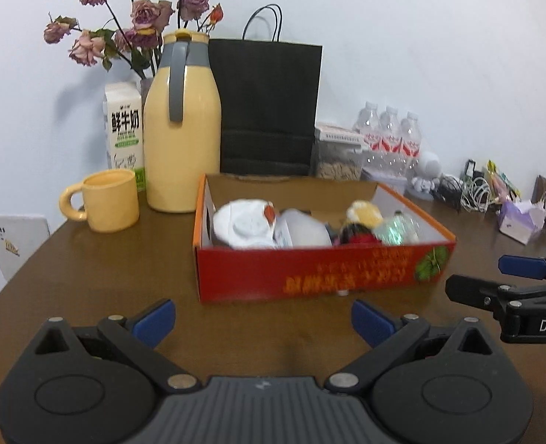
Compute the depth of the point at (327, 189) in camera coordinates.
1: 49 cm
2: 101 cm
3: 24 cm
1
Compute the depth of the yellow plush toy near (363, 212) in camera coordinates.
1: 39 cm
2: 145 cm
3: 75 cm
1
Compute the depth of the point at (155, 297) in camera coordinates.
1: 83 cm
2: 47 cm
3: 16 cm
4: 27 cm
4
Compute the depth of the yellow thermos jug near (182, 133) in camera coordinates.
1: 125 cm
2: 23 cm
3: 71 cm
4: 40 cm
4
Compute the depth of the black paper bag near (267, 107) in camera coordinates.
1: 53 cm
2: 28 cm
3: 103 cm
1
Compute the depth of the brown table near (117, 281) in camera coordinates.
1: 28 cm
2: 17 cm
1
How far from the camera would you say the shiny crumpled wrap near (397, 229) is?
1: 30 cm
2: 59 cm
1
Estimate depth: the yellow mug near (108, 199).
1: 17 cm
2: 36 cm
2
